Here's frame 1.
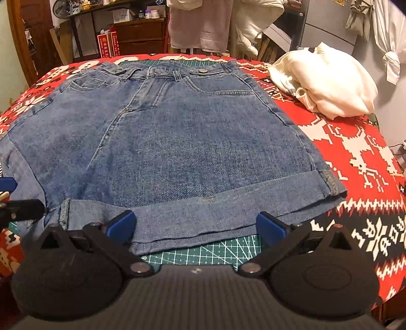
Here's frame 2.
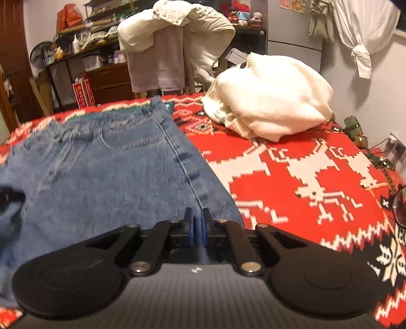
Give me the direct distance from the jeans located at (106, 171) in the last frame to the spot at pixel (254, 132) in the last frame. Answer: Just about 21.4cm.
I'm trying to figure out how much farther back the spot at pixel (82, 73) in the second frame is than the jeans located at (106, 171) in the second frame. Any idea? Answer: The spot at pixel (82, 73) in the second frame is 143.5cm farther back.
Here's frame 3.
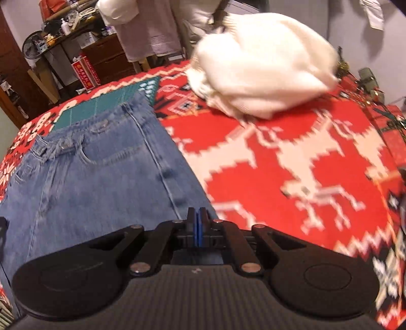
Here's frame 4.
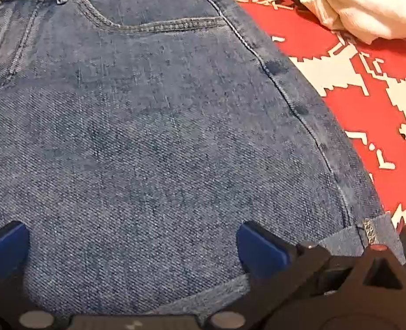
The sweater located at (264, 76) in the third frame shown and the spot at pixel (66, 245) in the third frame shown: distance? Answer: Around 30.2cm, point to point.
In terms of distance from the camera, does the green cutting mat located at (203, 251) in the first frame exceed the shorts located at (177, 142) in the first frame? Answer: no
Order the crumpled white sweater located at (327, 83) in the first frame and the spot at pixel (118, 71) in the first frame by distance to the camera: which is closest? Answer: Closer: the crumpled white sweater located at (327, 83) in the first frame
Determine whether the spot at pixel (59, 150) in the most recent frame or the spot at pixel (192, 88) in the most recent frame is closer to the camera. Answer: The spot at pixel (59, 150) in the most recent frame is closer to the camera.
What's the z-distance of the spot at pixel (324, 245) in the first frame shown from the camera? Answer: The spot at pixel (324, 245) in the first frame shown sits about 6.1cm away.
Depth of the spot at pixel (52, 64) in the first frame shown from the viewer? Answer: Around 160.2cm.
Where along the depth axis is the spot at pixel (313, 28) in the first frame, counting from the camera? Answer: 90.8cm from the camera.
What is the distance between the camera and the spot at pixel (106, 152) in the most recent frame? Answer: Approximately 16.6cm.
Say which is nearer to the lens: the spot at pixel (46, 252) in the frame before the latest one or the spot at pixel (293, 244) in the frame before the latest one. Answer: That's the spot at pixel (293, 244) in the frame before the latest one.
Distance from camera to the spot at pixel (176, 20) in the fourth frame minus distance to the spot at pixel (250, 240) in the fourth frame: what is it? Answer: It's 8.8cm farther away.
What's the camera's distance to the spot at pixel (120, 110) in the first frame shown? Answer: About 24.2cm from the camera.
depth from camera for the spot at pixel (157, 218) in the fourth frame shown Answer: Approximately 15.5cm.
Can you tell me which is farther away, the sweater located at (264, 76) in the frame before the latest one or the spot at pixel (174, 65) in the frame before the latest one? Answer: The spot at pixel (174, 65) in the frame before the latest one is deeper.
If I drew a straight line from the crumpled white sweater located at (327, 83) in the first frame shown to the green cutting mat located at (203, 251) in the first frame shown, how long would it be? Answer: ~31.9cm
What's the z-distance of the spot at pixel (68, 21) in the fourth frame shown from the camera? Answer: The camera is 20.6cm from the spot at pixel (68, 21) in the fourth frame shown.
